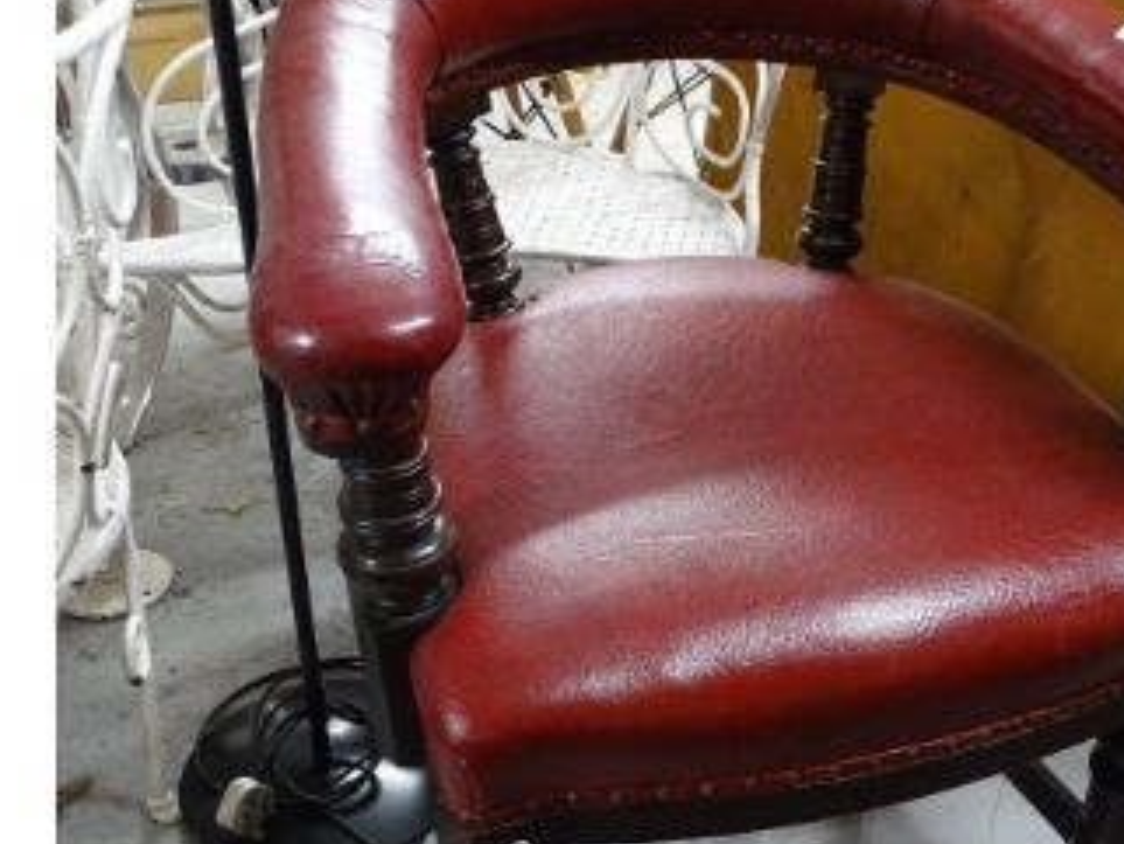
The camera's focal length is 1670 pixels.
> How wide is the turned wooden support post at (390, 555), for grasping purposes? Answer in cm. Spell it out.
six centimetres
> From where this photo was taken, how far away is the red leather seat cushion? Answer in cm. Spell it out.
one hundred one centimetres
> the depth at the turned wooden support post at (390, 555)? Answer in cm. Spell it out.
ninety-one centimetres
